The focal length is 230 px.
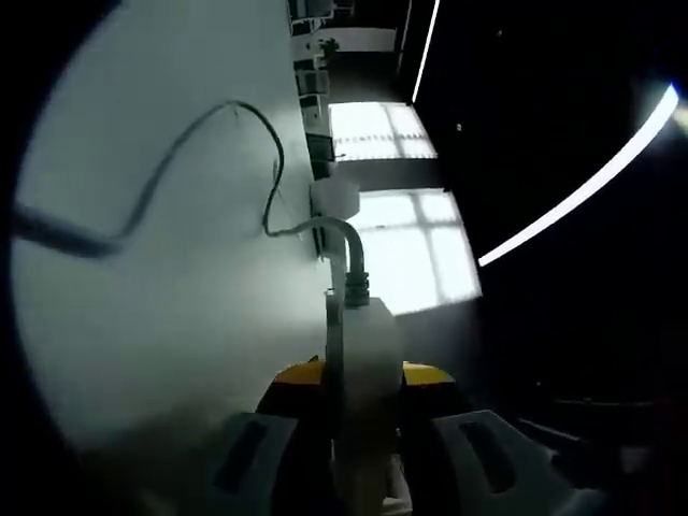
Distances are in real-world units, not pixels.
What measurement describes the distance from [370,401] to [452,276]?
119.47 inches

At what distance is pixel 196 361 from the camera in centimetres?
9.9

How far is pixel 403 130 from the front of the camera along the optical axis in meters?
3.646

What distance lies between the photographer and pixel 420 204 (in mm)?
3136

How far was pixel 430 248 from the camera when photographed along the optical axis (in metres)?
2.946

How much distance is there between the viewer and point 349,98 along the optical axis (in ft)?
12.678

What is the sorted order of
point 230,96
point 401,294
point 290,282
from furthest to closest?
point 401,294, point 290,282, point 230,96

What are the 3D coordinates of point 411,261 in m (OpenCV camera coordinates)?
(0.659, 0.058, 2.873)

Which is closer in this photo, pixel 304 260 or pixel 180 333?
pixel 180 333

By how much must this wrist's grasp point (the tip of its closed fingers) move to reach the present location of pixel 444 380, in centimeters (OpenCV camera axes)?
(4.0, 0.4, -4.0)

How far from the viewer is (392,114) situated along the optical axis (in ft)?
12.413

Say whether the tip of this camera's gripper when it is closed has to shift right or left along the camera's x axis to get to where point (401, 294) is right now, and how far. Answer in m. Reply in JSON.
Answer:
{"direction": "right", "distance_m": 0.514}

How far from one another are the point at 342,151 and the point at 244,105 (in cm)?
353.1

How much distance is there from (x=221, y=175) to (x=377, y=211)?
2972 millimetres

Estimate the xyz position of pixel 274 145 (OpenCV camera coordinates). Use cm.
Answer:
(-15.6, -20.4, 35.7)

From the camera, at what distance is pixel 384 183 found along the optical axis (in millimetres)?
3172

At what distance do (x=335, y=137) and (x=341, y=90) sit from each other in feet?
5.323

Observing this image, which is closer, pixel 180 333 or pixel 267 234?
pixel 180 333

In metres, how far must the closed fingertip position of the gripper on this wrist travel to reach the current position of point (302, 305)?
0.415

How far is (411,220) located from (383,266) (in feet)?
2.527

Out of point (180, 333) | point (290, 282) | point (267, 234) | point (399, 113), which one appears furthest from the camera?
point (399, 113)

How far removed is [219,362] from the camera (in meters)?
0.126

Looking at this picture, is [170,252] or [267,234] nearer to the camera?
[170,252]

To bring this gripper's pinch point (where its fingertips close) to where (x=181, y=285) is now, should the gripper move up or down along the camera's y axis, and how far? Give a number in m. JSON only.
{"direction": "up", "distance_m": 0.034}

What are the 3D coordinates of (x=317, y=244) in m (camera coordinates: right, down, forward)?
(-0.200, -0.060, 1.052)

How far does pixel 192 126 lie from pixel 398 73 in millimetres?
5876

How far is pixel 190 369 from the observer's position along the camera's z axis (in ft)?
0.301
